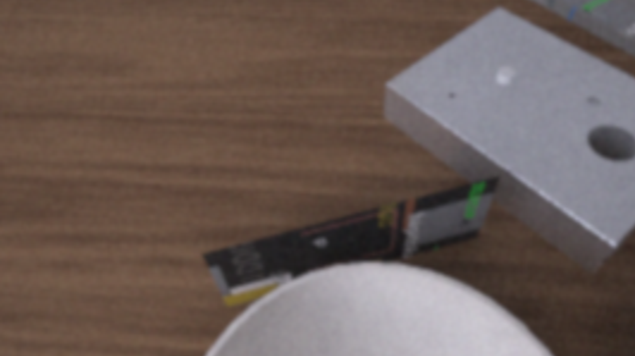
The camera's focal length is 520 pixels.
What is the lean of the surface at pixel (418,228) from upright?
0 deg
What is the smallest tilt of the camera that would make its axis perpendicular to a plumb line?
54 deg
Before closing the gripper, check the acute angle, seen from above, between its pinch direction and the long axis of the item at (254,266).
14 deg
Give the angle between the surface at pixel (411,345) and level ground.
40 deg
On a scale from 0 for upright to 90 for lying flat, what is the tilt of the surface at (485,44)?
90 deg
